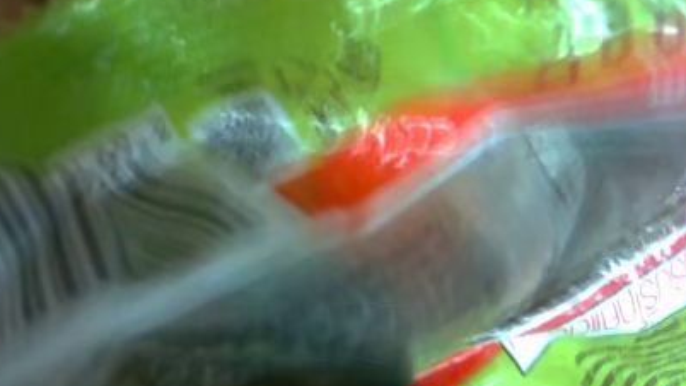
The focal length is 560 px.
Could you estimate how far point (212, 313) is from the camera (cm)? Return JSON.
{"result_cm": 9.3}
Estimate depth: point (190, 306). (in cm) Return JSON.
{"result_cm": 9.2}
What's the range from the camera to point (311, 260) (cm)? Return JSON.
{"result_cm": 10.2}
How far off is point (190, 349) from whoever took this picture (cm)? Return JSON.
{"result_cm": 9.1}
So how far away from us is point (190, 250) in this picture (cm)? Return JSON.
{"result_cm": 9.2}
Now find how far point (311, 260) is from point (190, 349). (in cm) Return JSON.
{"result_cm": 2.6}
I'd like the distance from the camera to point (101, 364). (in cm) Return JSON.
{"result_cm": 8.8}
